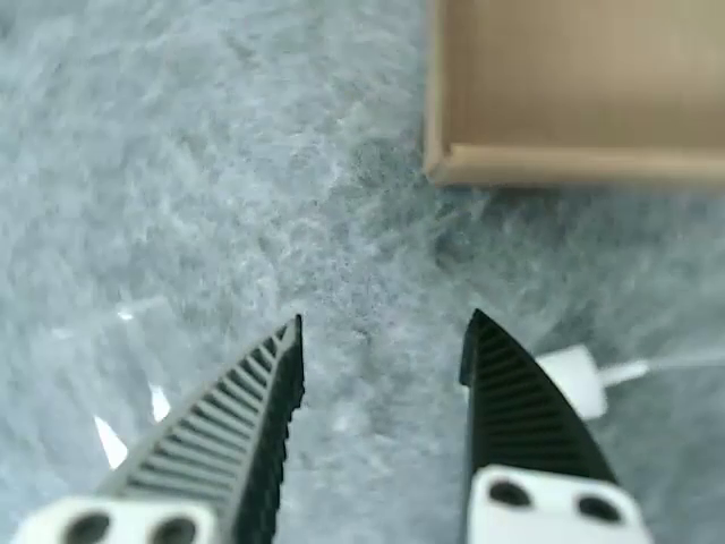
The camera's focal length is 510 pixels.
- pixel (269, 388) camera distance (cm): 10.7
- lens-to-pixel (244, 205) distance (cm): 18.3
- pixel (138, 277) depth estimate (cm): 19.0
